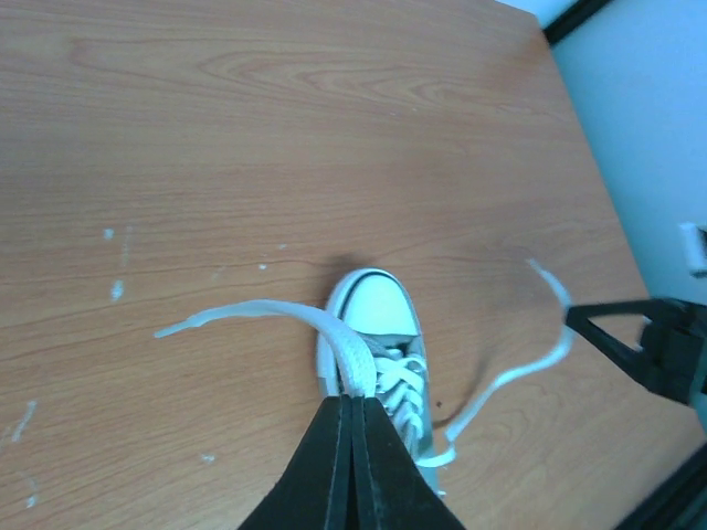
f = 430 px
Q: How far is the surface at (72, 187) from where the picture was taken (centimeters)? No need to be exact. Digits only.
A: 28
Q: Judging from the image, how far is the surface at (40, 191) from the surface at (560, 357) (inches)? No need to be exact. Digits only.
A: 20
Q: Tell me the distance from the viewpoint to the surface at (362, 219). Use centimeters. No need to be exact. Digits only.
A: 40
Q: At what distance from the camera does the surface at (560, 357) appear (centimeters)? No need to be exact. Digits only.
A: 48
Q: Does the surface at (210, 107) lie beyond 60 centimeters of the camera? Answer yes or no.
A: No.
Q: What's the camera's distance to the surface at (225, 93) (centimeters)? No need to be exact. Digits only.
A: 36
